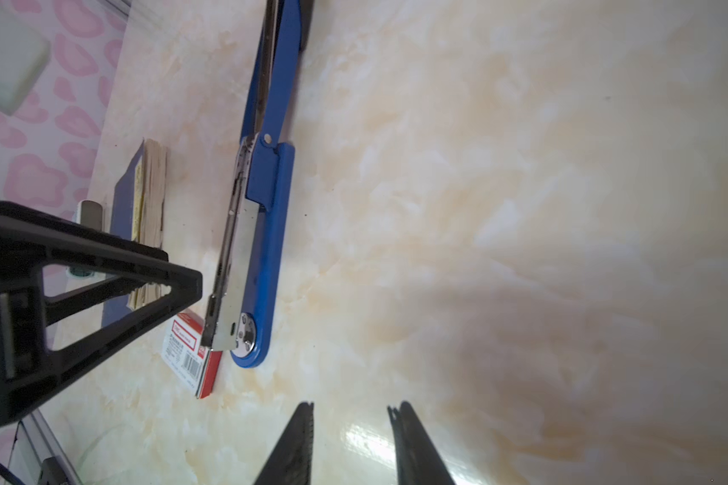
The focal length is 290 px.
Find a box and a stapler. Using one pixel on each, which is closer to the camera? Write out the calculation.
Box: pixel (194, 362), depth ≈ 22.3 cm
Stapler: pixel (242, 300), depth ≈ 19.7 cm
Comparison: 19.7 < 22.3
Answer: stapler
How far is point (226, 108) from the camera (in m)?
0.278
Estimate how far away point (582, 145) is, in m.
0.115
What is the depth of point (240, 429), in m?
0.198
